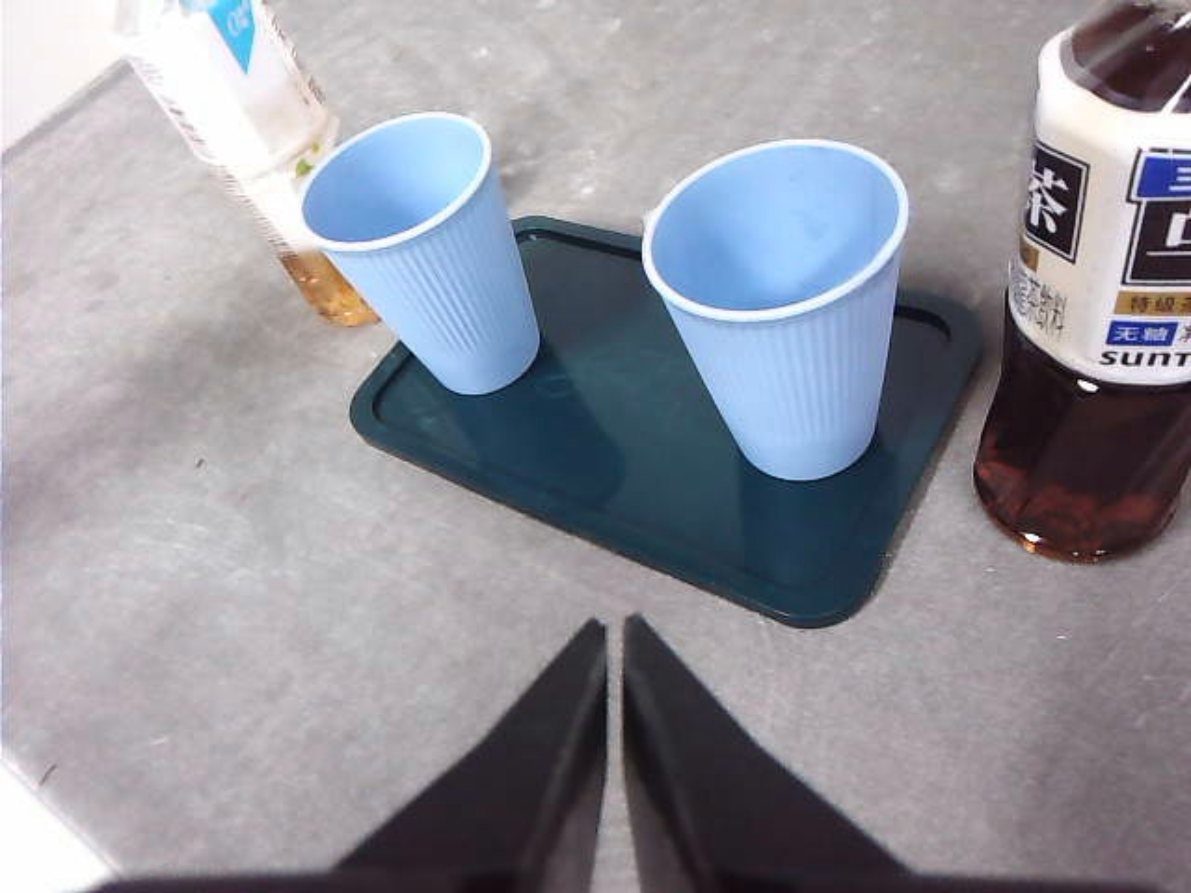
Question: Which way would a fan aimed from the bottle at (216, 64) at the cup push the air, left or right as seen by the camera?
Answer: right

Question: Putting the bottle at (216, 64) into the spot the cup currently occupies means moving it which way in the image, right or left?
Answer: right

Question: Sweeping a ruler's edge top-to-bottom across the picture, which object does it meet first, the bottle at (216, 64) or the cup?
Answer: the bottle

